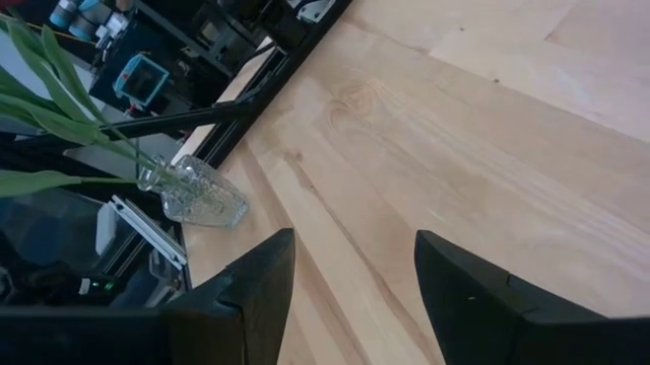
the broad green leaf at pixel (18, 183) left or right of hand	left
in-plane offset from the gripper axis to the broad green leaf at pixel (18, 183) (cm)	left by 28.3, then down by 4.4
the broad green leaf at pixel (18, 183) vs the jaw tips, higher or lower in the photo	higher
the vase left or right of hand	left
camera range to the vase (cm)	40.7
